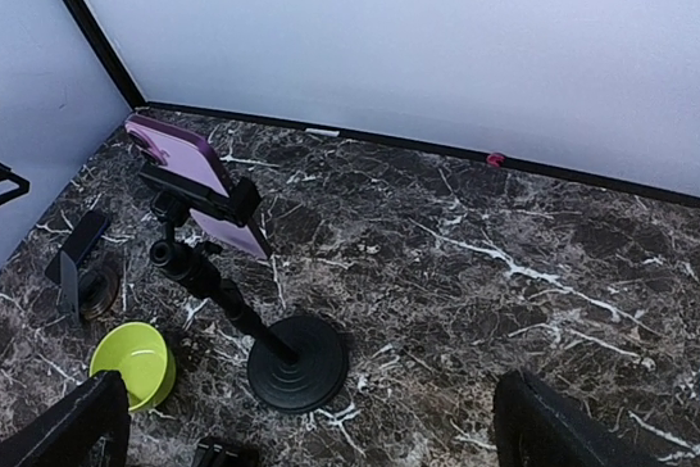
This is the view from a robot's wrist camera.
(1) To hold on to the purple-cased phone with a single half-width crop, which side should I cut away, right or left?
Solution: Right.
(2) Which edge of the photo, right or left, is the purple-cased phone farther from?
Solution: Right.
